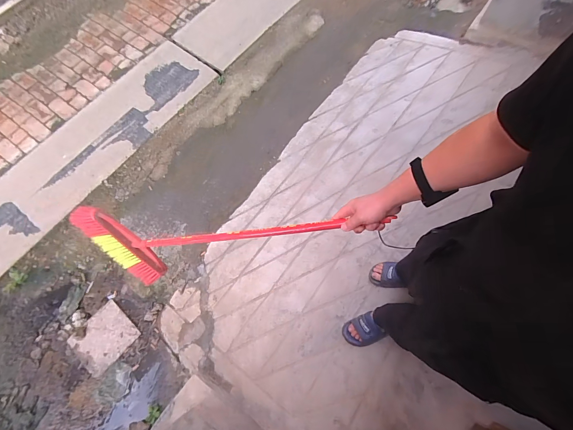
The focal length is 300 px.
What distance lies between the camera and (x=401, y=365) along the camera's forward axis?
118.5 cm

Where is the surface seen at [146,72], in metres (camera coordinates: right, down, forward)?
(-1.093, -1.110, 2.297)

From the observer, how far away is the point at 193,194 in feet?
6.104

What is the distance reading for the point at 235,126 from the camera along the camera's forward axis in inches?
81.09

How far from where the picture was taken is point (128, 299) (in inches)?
63.97

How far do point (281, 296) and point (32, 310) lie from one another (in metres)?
1.438

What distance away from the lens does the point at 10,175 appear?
2012mm

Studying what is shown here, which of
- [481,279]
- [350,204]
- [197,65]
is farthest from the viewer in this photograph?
[197,65]

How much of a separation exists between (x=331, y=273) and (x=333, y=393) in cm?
51.0

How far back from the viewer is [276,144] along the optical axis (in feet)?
6.551

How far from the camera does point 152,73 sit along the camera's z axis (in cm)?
229.8

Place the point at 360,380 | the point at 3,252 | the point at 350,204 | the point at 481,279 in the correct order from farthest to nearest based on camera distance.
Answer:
the point at 3,252
the point at 360,380
the point at 350,204
the point at 481,279

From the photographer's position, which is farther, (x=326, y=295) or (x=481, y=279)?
(x=326, y=295)

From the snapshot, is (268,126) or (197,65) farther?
(197,65)

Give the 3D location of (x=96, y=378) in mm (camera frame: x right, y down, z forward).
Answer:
(-966, 834, 1503)

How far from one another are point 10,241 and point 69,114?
3.213 ft

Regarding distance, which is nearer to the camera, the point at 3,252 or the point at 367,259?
the point at 367,259

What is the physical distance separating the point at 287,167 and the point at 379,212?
1.335m

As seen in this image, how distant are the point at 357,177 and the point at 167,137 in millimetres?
1331

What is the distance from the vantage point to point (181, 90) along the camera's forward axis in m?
2.234

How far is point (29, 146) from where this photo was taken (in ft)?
6.897

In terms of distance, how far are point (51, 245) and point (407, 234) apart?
209.5 centimetres

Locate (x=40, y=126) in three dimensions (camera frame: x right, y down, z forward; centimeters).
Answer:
(-178.8, -64.6, 214.5)
